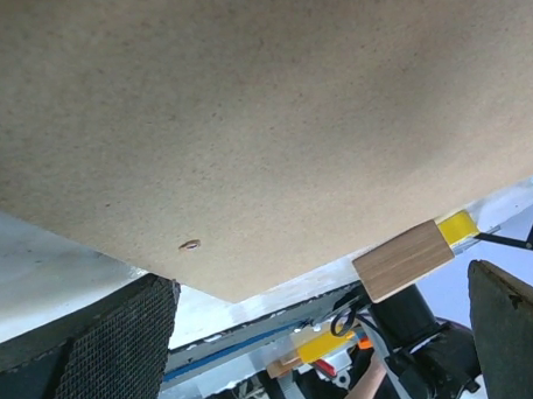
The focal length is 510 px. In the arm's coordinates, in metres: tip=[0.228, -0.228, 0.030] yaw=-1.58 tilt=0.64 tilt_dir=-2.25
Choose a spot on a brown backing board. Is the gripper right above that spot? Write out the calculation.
Brown backing board: pixel (263, 91)
Going straight down, the gripper lands at: (292, 224)
Error right in the image ≈ -0.002 m
Error up in the image ≈ 0.081 m
Image right, in the arm's axes = (cos(yaw), sin(yaw)) = (cos(-1.58), sin(-1.58)) = (-0.009, -1.000)
Image up, in the arm's axes = (-sin(yaw), cos(yaw)) = (1.000, -0.009)
Move = error right × image right + error up × image up = -0.002 × (-0.009, -1.000) + 0.081 × (1.000, -0.009) = (0.081, 0.001) m
New position = tip + move = (0.228, -0.228) + (0.081, 0.001) = (0.309, -0.227) m
Length of the move = √(0.081² + 0.001²) = 0.081 m
Lined up (within 0.02 m)? 0.081 ≥ 0.02, so no
